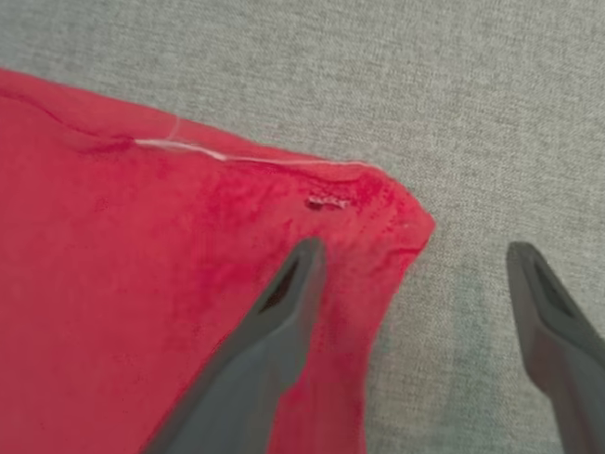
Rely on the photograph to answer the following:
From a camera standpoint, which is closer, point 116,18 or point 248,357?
point 248,357

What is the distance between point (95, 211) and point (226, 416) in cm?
9.8

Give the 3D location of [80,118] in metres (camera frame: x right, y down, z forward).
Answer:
(-0.064, -0.032, 0.146)

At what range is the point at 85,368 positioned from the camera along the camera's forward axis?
14.5cm

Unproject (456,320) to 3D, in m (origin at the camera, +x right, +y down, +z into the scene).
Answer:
(0.047, 0.029, 0.135)

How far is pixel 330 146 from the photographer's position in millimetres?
143

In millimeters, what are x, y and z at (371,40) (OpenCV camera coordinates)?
(22, -61, 146)

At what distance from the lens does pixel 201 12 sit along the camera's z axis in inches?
6.00

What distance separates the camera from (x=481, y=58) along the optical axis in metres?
0.141

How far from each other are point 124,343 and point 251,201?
54 mm

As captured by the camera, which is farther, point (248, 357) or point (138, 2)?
point (138, 2)

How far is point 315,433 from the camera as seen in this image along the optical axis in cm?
13.5

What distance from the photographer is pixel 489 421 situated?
5.20 inches

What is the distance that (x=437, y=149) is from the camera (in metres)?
0.140

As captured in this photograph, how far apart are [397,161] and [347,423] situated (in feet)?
0.264

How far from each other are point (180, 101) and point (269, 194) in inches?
1.68

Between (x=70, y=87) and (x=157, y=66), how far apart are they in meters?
0.025

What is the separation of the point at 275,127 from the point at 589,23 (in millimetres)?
114

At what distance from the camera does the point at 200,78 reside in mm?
150

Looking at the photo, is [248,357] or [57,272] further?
[57,272]

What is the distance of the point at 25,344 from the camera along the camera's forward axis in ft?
0.484
